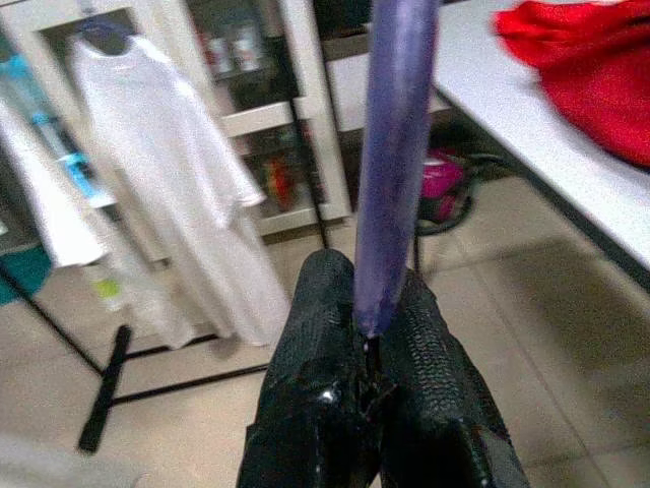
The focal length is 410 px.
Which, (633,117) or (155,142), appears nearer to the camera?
(633,117)

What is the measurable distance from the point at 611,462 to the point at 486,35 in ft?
2.61

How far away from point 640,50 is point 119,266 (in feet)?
2.59

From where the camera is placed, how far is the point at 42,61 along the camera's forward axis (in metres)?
1.00

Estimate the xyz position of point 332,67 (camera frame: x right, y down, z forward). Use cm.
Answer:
(2.9, -44.5, 105.6)

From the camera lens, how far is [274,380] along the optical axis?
6.3cm

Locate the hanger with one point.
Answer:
(395, 154)

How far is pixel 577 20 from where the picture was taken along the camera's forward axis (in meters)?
0.45

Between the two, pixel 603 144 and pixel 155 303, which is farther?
pixel 155 303

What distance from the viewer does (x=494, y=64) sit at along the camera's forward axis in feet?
1.45

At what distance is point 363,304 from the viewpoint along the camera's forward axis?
0.201 feet

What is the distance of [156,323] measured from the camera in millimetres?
851

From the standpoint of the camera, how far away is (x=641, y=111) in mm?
275

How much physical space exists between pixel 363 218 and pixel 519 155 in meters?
0.29

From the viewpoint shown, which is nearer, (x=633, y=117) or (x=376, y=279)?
(x=376, y=279)

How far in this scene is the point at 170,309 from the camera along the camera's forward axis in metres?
0.86

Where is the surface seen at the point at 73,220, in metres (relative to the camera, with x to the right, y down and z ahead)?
(-0.397, -0.033, 0.659)

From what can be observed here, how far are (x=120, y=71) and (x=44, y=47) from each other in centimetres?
53.7
